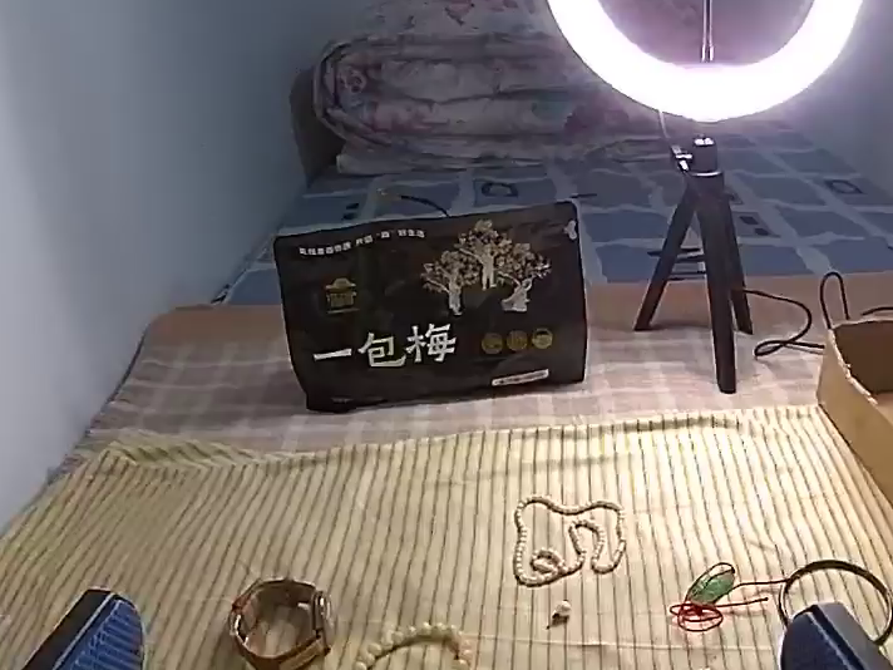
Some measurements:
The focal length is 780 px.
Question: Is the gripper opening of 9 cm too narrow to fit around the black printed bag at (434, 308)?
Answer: yes

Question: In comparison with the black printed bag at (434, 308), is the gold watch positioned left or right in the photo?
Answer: left

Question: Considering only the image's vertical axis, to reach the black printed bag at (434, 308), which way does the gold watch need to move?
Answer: up

